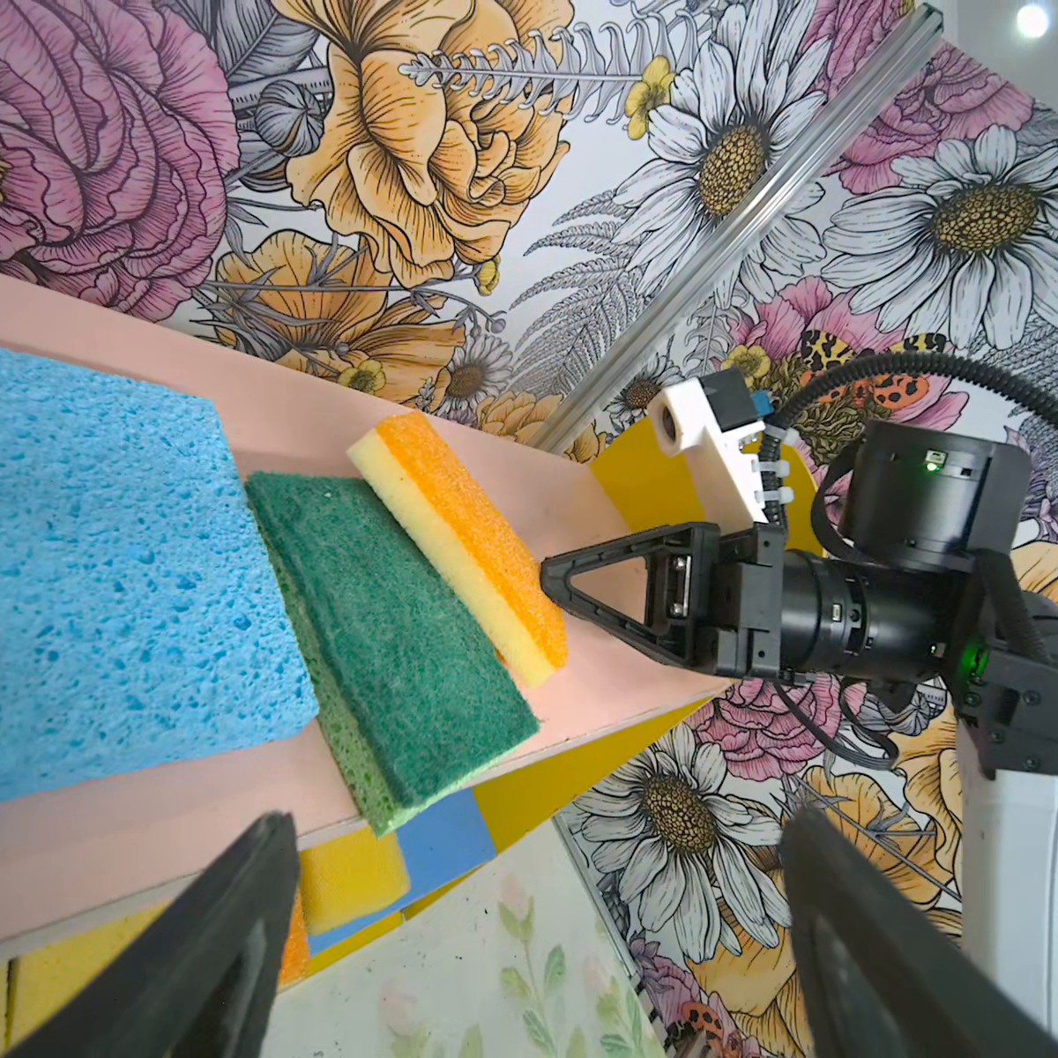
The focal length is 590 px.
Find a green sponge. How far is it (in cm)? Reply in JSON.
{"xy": [426, 714], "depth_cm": 18.7}
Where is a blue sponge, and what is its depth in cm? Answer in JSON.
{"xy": [120, 651], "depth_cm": 14.2}
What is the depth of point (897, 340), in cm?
69.8
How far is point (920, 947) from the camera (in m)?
0.069
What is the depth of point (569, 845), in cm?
84.0
